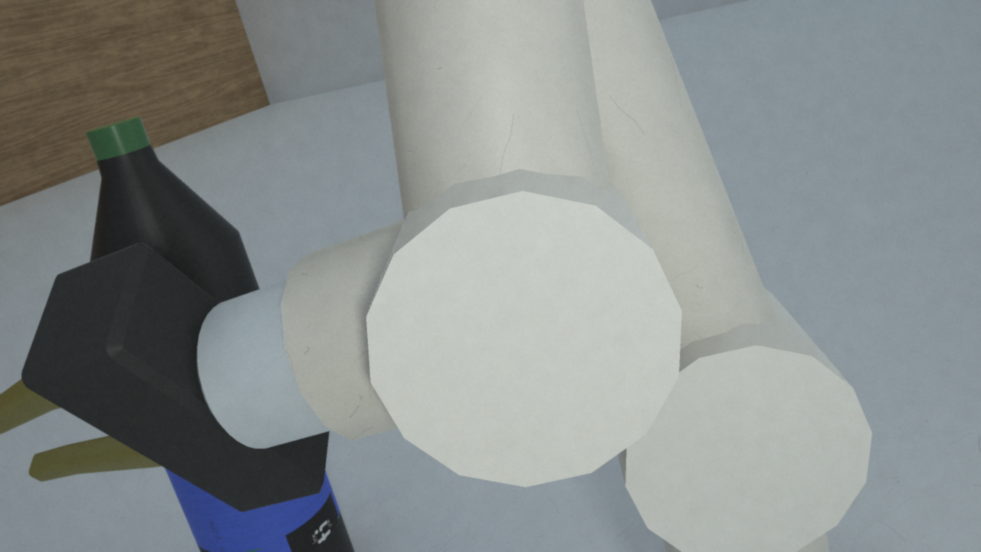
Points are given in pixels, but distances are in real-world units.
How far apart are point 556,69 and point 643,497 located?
158 millimetres

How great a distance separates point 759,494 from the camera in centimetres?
33.2

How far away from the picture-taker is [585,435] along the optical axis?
0.864 ft

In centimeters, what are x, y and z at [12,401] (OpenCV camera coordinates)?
(-17.9, 4.7, 34.2)

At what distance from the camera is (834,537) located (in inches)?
19.97

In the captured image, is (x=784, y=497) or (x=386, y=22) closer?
(x=386, y=22)

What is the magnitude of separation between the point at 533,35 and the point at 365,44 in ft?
13.156

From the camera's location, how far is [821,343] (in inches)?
28.43

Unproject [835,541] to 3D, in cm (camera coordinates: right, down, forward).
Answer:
(19.0, 14.6, 50.4)

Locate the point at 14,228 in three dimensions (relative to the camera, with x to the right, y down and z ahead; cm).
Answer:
(-136.6, -13.5, 262.6)

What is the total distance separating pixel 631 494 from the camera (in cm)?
33.2

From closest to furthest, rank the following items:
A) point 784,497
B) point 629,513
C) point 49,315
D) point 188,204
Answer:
1. point 49,315
2. point 784,497
3. point 188,204
4. point 629,513

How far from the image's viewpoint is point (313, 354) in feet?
0.950

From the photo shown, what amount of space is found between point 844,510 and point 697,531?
0.054m

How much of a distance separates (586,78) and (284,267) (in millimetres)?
1164

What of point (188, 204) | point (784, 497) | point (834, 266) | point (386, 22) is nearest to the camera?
point (386, 22)

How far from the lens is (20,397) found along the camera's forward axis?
339 mm

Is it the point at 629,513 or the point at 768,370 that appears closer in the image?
the point at 768,370

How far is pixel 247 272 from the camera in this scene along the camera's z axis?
52.9 cm

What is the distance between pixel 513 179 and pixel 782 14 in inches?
104.67

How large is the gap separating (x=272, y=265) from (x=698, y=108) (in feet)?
2.748

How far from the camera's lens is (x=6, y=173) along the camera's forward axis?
3333 mm

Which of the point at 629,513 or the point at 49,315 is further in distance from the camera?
the point at 629,513
